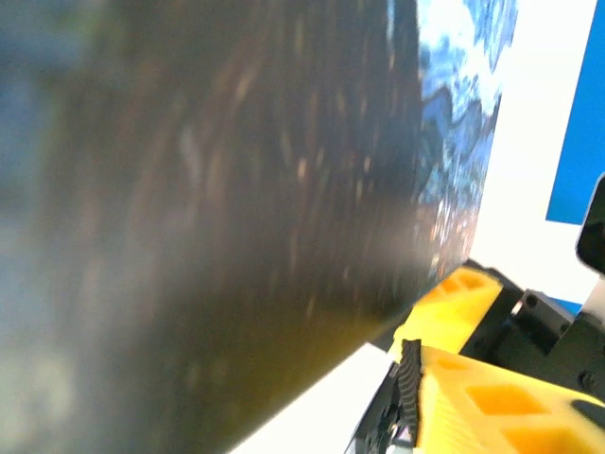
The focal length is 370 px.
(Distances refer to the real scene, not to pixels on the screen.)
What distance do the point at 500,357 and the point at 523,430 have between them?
139mm

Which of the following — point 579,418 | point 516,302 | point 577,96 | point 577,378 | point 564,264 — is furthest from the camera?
point 564,264

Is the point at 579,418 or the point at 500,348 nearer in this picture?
the point at 579,418

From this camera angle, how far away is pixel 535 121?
1.747 feet

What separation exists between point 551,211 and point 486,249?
0.372ft

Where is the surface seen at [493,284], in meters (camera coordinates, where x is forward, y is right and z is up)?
(0.163, 0.084, -0.025)

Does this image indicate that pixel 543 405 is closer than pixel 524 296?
Yes

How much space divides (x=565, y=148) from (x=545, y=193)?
0.225ft

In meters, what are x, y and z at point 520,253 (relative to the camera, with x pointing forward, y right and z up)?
(0.602, 0.355, -0.045)

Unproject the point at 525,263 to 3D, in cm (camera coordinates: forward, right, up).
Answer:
(60.4, 36.4, -6.1)

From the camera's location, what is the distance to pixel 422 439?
0.08m

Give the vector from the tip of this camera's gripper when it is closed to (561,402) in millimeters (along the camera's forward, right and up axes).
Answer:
(-31, 43, 5)

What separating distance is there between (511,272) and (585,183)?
177 millimetres

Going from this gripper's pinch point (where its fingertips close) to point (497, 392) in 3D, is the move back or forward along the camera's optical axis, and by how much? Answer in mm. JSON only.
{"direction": "back", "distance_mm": 23}

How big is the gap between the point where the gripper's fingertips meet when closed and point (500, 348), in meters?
0.13

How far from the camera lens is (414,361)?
0.09 m

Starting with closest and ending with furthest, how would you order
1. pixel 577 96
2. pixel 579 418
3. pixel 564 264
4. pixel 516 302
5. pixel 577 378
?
pixel 579 418, pixel 577 378, pixel 516 302, pixel 577 96, pixel 564 264

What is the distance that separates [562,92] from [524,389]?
58.0 centimetres

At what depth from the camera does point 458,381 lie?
7.0 centimetres

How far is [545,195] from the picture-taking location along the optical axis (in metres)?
0.56

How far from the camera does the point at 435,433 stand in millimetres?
75

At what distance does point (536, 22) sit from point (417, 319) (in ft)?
1.76

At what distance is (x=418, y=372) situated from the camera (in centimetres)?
8.3

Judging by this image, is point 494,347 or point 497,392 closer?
point 497,392

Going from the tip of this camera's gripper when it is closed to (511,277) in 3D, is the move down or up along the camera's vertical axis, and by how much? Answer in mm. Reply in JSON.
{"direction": "down", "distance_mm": 51}

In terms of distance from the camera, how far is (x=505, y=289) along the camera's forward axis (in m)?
0.16

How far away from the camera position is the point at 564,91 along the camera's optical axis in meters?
0.50
